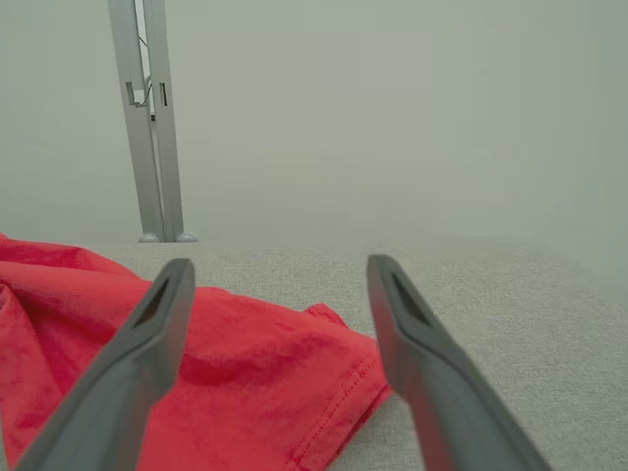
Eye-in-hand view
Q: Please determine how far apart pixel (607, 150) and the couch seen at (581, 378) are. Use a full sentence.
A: Going straight from pixel (607, 150) to the couch seen at (581, 378) covers 62.9 cm.
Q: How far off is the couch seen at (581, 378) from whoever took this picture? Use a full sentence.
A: The couch seen at (581, 378) has a depth from the camera of 31.6 cm.
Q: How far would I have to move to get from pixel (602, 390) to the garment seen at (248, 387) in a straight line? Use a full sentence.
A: The garment seen at (248, 387) lies at a distance from pixel (602, 390) of about 23.9 cm.
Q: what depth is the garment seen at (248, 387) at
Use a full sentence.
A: Seen from the camera, the garment seen at (248, 387) lies at a depth of 24.7 cm.
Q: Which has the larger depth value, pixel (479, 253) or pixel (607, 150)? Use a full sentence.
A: Measured from the camera, the farther of pixel (479, 253) and pixel (607, 150) is pixel (607, 150).
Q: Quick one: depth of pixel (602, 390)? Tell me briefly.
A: Pixel (602, 390) is at a depth of 30.7 cm.
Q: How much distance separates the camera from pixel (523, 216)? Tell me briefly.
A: The image puts pixel (523, 216) at a depth of 83.6 cm.
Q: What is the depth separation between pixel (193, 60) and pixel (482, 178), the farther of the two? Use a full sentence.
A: The depth gap between pixel (193, 60) and the farther pixel (482, 178) is 14.2 cm.
